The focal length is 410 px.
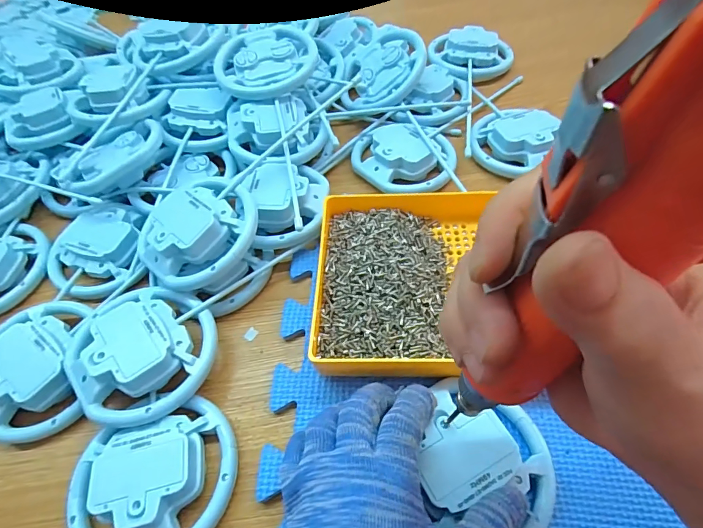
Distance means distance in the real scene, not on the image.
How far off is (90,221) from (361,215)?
259 mm

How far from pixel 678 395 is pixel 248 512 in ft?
0.813

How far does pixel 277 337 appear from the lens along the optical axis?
0.331 meters

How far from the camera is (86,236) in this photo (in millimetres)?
379

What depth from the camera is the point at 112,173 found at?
15.23 inches

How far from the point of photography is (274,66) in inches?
16.67

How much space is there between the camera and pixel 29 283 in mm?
378

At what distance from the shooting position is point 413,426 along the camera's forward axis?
0.220 metres

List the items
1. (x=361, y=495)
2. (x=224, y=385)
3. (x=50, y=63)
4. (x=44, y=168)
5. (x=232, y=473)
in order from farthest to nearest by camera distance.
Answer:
1. (x=50, y=63)
2. (x=44, y=168)
3. (x=224, y=385)
4. (x=232, y=473)
5. (x=361, y=495)

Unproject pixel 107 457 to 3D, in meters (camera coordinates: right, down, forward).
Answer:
(-0.152, 0.121, 0.258)

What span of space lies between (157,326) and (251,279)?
0.082m

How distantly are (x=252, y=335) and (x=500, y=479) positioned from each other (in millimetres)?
202

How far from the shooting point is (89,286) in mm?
369

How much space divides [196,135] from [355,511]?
1.270 feet

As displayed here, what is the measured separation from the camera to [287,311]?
333 millimetres

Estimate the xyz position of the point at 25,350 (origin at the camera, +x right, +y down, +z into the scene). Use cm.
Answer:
(-23.7, 6.3, 30.1)

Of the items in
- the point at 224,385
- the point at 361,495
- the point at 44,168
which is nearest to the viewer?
the point at 361,495

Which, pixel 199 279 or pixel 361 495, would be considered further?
pixel 199 279

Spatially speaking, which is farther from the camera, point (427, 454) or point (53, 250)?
point (53, 250)

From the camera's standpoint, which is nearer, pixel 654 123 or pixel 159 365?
pixel 654 123

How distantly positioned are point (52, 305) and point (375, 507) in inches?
12.13

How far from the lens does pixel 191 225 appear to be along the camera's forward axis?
0.322 meters

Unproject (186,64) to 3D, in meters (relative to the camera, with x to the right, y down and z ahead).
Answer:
(-0.183, -0.221, 0.457)
